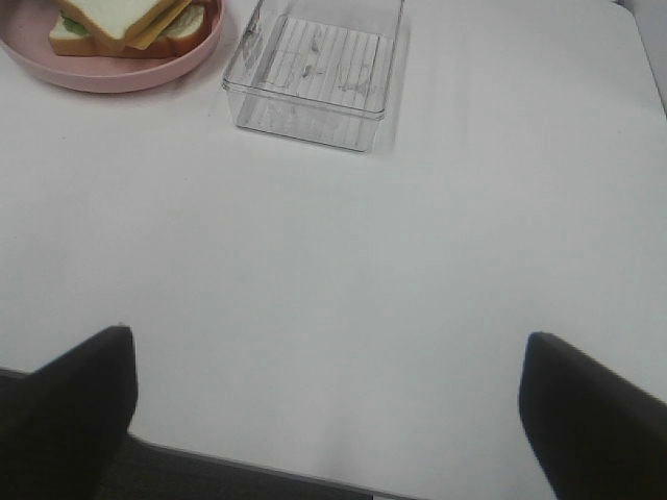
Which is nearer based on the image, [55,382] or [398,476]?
[55,382]

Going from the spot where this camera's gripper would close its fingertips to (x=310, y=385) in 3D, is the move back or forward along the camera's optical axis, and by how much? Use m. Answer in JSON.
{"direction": "forward", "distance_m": 0.208}

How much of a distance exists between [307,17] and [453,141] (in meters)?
0.211

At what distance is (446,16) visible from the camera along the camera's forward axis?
0.569m

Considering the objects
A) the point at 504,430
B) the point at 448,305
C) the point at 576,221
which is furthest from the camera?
the point at 576,221

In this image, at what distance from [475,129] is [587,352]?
0.214m

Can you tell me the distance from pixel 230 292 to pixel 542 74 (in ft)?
1.263

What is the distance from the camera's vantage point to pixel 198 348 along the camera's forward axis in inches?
13.18

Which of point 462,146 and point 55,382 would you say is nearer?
point 55,382

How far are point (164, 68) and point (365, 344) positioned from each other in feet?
0.934

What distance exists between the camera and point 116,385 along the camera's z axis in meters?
0.107

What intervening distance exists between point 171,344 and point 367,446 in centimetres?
13.8

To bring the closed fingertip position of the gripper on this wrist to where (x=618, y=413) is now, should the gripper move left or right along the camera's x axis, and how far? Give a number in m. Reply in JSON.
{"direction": "right", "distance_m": 0.047}

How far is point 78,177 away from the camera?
40.0 centimetres

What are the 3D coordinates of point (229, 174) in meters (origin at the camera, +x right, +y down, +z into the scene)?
(-0.083, -0.046, 0.417)

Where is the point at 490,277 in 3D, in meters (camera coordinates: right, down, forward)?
(0.116, 0.034, 0.387)

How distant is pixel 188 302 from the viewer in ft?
1.154

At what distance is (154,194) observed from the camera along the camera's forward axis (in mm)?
398

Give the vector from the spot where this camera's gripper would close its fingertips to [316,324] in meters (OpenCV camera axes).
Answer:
(-0.012, 0.032, 0.232)

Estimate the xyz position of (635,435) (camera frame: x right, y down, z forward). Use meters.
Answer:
(0.047, 0.032, 0.083)

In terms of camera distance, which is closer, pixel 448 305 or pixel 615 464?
pixel 615 464

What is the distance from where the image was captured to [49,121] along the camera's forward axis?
1.404 feet

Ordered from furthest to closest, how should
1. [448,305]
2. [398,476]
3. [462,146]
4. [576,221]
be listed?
[462,146]
[576,221]
[448,305]
[398,476]

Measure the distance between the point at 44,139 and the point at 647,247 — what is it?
0.487 metres

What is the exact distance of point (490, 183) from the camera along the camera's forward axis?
17.33 inches

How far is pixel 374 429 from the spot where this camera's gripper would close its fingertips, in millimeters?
219

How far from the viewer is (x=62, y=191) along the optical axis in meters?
0.392
